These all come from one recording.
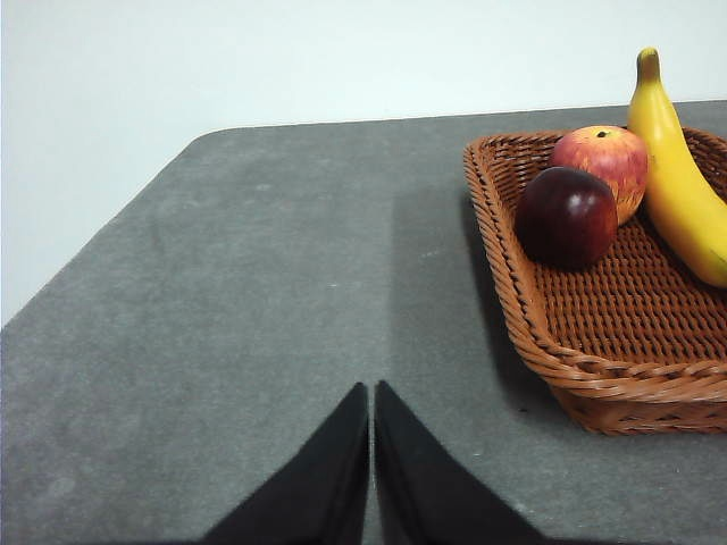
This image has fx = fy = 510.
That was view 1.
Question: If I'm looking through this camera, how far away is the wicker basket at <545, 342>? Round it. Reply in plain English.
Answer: Estimated at 22 centimeters.

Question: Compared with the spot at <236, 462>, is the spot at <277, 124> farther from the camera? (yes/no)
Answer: yes

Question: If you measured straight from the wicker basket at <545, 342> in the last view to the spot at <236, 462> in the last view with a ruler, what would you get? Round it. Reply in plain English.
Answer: The distance is about 16 centimeters.

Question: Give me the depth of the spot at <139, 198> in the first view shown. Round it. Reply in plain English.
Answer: I'd say 54 centimeters.

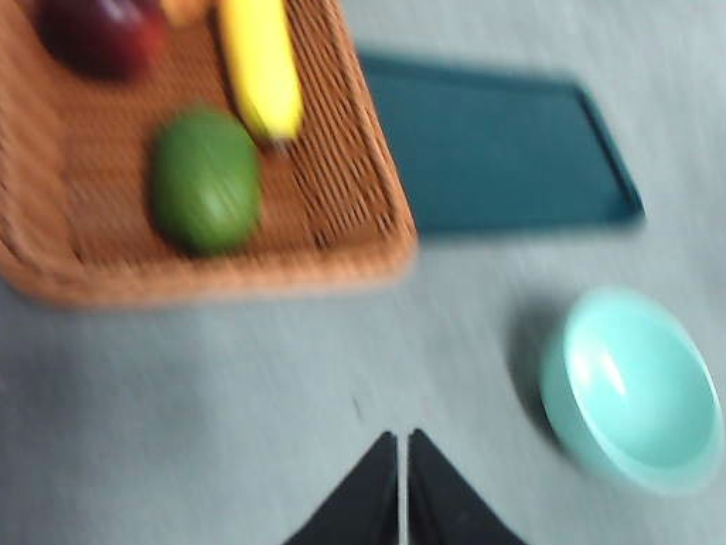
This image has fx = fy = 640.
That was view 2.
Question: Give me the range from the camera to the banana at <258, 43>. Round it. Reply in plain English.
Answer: Depth: 39 centimeters.

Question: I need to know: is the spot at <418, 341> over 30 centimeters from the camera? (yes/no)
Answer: yes

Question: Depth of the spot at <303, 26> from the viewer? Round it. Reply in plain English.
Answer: Roughly 42 centimeters from the viewpoint.

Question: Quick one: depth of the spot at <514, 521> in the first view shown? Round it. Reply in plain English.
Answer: Looks like 7 centimeters.

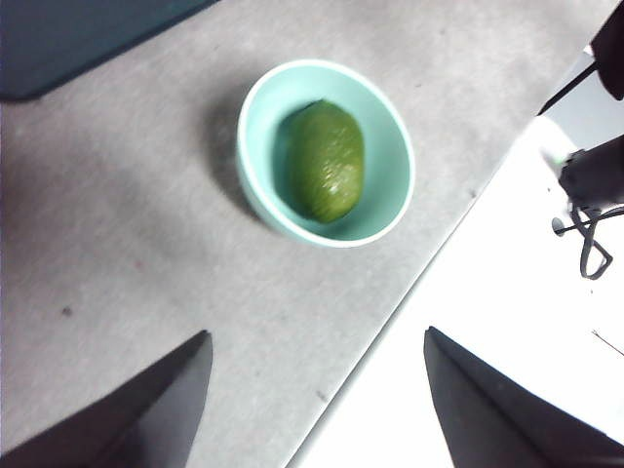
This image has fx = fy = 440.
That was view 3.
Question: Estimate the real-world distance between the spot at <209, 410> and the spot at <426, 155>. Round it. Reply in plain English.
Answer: 26 centimeters

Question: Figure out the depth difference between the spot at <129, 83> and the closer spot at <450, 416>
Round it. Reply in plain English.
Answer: About 18 centimeters.

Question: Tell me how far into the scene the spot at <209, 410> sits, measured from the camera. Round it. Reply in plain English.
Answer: That's 26 centimeters.

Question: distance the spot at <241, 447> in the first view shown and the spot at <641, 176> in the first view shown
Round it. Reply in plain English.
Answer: The distance is about 31 centimeters.

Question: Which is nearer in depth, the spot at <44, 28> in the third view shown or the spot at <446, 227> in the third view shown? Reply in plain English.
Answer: The spot at <44, 28> in the third view shown.

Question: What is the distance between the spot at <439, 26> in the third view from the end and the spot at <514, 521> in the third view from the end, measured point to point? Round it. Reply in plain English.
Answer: That's roughly 67 centimeters.

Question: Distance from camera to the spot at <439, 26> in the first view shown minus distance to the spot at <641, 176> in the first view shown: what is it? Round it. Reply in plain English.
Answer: 28 centimeters farther.

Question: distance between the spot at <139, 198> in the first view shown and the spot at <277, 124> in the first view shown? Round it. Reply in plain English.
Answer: Roughly 24 centimeters in a straight line.

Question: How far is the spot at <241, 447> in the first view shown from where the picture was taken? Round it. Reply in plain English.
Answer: Its depth is about 26 centimeters.

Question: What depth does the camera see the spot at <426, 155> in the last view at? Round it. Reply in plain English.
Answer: That's 38 centimeters.

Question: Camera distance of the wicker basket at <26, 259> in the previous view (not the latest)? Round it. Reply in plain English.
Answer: Roughly 26 centimeters from the viewpoint.

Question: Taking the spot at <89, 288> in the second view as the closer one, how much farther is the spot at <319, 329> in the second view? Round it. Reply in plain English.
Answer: Something like 10 centimeters.

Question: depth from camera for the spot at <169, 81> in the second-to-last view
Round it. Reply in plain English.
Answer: 40 centimeters from the camera.

